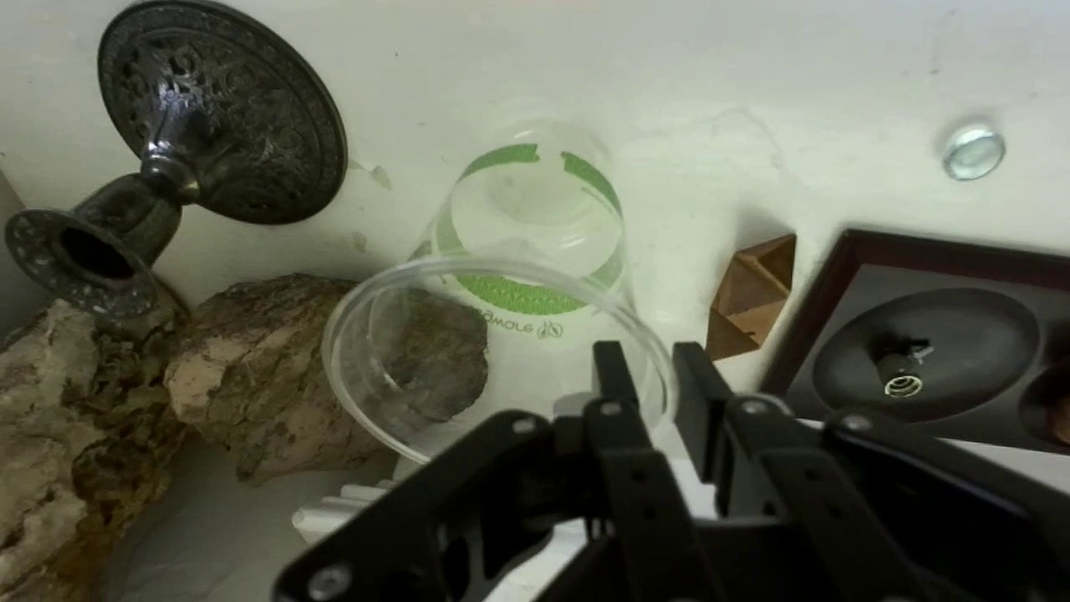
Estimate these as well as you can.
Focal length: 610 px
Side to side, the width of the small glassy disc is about 1.8 cm.
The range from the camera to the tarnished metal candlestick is 20.5 cm.
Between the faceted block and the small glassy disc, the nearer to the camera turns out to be the small glassy disc.
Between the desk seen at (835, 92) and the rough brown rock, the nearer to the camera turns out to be the desk.
